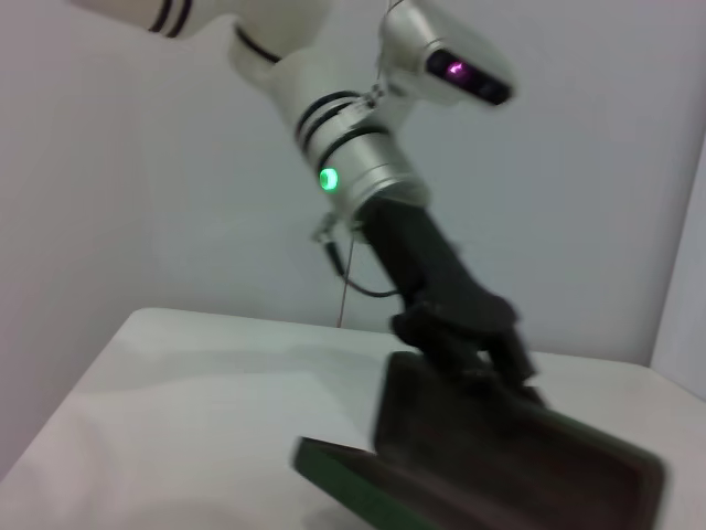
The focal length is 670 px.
- range to point (211, 284) (centimeters): 72
- point (355, 39) camera distance (centimeters): 68
- point (139, 105) range from camera (centimeters): 67
- distance from camera to point (651, 258) (centimeters): 78
